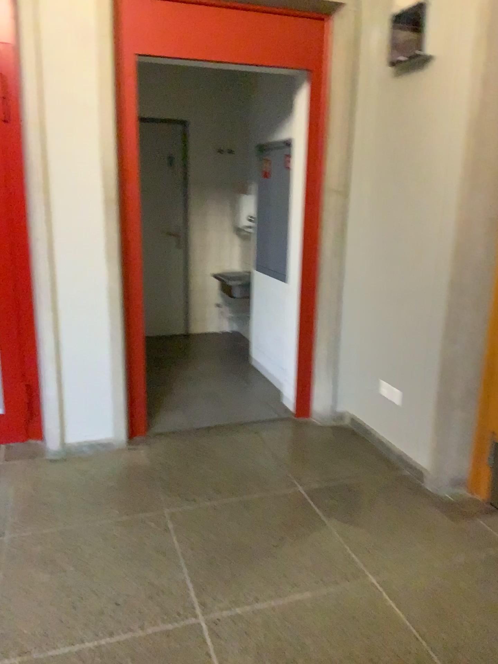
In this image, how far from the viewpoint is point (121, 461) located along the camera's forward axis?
2961 millimetres

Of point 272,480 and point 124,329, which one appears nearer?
point 272,480

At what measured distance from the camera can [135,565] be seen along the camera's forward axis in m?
2.15

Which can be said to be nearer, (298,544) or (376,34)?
(298,544)

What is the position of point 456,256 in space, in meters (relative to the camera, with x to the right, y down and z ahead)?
(0.94, -0.31, 2.49)

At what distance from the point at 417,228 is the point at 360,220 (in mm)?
499

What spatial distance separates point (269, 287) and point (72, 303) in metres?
1.73

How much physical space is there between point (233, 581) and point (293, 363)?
1.71 m

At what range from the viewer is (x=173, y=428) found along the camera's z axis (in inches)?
134

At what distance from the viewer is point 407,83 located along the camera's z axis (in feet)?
9.27

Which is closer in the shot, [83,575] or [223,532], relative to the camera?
[83,575]

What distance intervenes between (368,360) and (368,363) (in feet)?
0.05

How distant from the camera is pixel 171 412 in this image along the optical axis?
3643mm

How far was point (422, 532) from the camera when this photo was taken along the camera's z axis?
7.94 feet

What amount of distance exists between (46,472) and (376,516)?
1.65 m

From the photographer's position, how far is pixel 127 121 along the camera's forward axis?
112 inches

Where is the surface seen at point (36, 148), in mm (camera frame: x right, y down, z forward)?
(-1023, -854, 2672)

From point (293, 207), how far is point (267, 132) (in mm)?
890

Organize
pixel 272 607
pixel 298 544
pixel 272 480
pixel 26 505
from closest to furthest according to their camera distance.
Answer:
1. pixel 272 607
2. pixel 298 544
3. pixel 26 505
4. pixel 272 480

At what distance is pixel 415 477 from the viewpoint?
2.88 meters

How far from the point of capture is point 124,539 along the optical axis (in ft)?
7.58

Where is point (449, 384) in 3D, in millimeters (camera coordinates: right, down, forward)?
(943, 278, 2598)

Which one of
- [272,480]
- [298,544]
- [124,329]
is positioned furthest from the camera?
[124,329]
